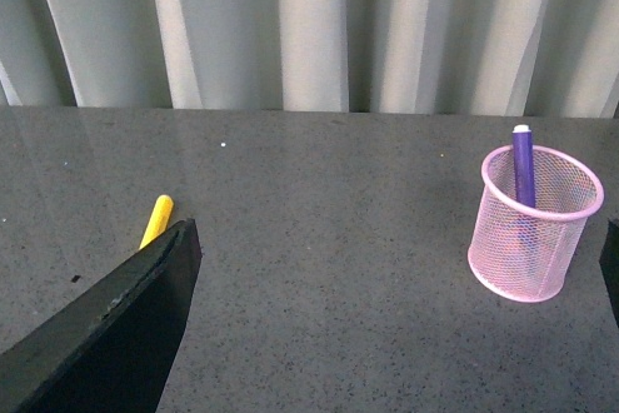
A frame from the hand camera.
Not the length, the width: how wide is the cup?
3.0 inches.
How far does the cup extend at its longest?
4.9 inches.
What is the distance between the camera and the yellow marker?
17.8 inches.
Tell me how far into the scene the purple pen sits, measured from the camera.
15.8 inches.
The purple pen at column 522, row 165 is how far from the cup at column 539, row 229?
2.5 inches.
